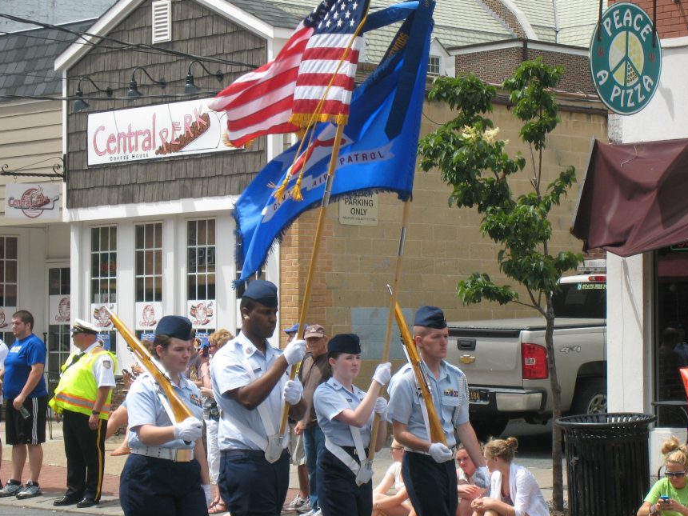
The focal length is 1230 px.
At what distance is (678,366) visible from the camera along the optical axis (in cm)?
1207

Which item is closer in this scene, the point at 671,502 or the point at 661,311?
the point at 671,502

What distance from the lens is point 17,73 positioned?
66.3 feet

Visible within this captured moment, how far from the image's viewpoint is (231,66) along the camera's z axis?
1697 cm

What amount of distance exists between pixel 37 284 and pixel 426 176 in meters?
7.86

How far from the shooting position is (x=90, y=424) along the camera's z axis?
1191 cm

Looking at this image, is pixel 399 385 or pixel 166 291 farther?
pixel 166 291

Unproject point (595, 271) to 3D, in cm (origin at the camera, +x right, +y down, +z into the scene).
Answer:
(327, 18, 1595)

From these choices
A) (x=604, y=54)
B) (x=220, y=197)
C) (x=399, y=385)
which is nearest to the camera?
(x=399, y=385)

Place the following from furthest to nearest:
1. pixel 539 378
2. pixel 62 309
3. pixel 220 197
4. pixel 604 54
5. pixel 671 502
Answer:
pixel 62 309, pixel 220 197, pixel 539 378, pixel 604 54, pixel 671 502

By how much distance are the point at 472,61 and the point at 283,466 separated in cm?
1949

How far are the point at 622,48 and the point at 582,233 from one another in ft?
5.76

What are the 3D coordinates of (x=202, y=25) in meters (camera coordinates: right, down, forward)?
(-2.01, -3.30, 17.39)

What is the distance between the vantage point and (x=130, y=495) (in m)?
6.43

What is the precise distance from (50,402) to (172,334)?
5927 millimetres

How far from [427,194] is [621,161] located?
5.80 metres

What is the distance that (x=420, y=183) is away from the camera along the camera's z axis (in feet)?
56.1

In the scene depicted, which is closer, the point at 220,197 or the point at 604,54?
the point at 604,54

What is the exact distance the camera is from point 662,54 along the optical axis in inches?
468

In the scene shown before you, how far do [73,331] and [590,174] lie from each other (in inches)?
212

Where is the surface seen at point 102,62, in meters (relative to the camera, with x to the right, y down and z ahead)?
(-3.67, -2.97, 18.65)

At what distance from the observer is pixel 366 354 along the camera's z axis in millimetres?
16513

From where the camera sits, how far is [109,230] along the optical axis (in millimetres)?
18544
